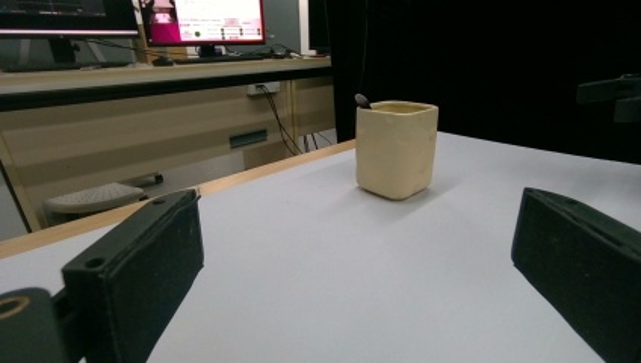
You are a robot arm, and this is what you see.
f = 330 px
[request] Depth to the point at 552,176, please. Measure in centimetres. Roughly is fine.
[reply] Approx. 47 cm.
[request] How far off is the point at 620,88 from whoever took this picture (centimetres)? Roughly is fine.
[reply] Approx. 39 cm.
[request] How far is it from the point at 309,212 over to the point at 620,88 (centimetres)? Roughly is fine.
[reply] Approx. 40 cm.
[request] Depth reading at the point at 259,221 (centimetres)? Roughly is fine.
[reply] Approx. 37 cm.
